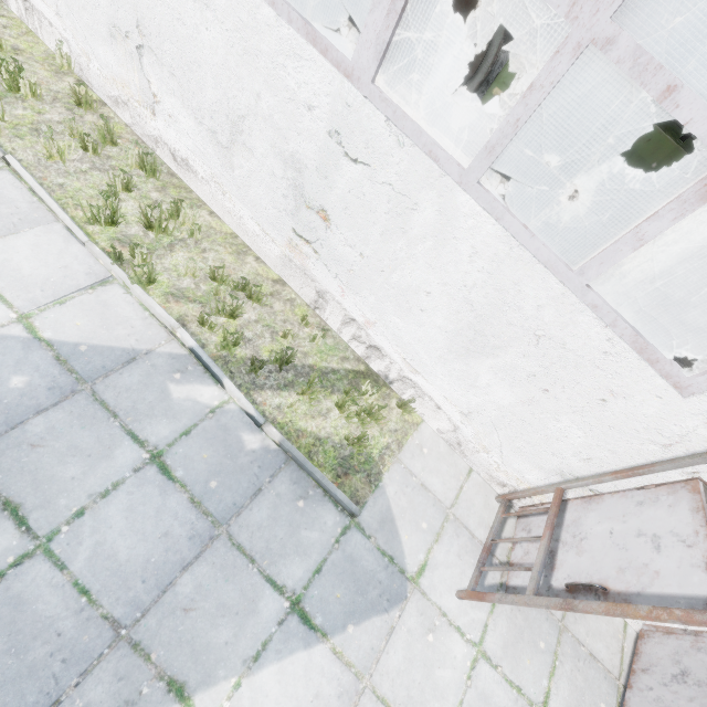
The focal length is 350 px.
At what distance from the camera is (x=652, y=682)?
14.0 ft

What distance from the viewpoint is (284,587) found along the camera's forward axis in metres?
3.49

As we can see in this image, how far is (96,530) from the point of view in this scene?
3.11 m

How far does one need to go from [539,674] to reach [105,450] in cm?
541

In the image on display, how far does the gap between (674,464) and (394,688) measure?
3419 millimetres

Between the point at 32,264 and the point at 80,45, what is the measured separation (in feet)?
12.2

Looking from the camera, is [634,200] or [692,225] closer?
[634,200]

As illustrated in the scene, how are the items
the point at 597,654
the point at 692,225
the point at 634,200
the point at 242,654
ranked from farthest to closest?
the point at 692,225
the point at 634,200
the point at 597,654
the point at 242,654

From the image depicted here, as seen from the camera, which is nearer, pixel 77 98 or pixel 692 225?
pixel 77 98

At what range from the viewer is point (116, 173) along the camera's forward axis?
15.0 ft

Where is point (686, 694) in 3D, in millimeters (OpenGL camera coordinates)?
(3739, -3826, -3969)

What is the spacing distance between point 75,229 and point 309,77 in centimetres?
321

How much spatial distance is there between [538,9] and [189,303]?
1059 cm

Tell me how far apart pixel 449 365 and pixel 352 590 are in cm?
271

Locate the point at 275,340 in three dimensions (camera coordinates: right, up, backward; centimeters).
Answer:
(-105, 17, -477)

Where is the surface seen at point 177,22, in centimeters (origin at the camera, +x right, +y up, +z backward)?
(-197, 370, -395)

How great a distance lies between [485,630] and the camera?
4.11 meters

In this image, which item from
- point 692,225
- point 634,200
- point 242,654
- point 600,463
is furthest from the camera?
point 692,225

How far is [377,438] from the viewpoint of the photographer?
4.72 m

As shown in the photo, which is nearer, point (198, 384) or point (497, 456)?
point (198, 384)

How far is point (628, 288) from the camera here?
34.8 ft

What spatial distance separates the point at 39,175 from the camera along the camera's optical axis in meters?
4.48

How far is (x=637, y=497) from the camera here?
369 cm
